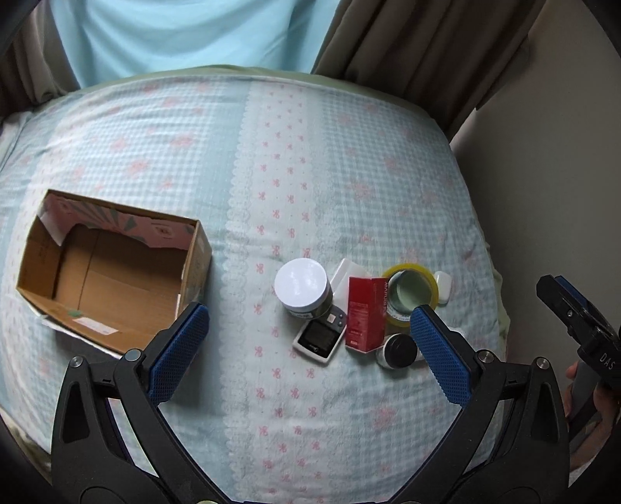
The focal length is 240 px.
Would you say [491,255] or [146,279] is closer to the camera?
[146,279]

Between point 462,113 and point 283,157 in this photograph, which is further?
point 462,113

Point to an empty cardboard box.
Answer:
[104, 287]

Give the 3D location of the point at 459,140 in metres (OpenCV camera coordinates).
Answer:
(0.571, -0.374, 0.738)

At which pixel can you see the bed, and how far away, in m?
(272, 155), 0.431 m

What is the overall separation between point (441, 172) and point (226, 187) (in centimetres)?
50.6

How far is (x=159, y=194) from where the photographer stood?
348 millimetres

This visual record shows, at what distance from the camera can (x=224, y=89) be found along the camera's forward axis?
48.4 centimetres

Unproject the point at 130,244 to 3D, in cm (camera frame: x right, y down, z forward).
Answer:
(-28.7, 1.2, 30.0)

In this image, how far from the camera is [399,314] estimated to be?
0.335m

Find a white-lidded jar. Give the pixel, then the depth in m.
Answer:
(302, 289), 0.286 m

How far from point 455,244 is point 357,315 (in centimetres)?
29.1

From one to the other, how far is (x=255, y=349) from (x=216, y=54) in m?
0.948

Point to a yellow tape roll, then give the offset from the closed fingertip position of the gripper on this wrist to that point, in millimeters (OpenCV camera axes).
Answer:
[411, 294], offset (154, 53, 207)

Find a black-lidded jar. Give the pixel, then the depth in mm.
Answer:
(398, 351), 300 mm

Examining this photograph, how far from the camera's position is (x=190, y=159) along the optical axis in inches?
15.27

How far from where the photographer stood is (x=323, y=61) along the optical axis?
601mm

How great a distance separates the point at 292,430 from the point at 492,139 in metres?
0.934

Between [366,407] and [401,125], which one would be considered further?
[401,125]

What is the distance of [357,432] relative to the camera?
0.264 m

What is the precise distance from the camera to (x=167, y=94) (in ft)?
1.455

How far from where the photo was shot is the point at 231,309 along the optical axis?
1.031 ft

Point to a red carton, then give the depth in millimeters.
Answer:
(364, 313), 300 millimeters
